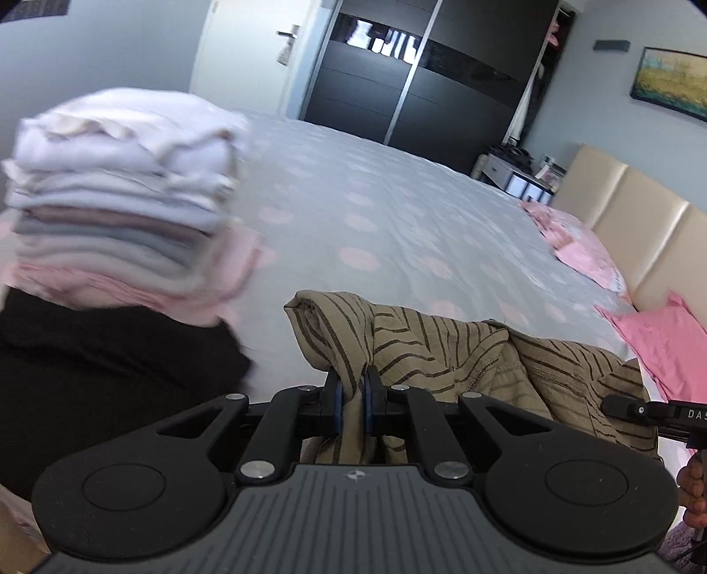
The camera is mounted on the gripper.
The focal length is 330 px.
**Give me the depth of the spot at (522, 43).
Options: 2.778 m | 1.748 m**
1.748 m

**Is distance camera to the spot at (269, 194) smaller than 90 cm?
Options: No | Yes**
Yes

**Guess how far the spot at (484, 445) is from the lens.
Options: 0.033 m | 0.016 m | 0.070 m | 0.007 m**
0.070 m

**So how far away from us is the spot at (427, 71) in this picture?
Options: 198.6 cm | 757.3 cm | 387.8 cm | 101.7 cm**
198.6 cm

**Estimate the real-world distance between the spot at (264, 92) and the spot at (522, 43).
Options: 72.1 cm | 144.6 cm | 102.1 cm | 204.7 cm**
204.7 cm

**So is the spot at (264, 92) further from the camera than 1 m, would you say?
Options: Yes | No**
Yes

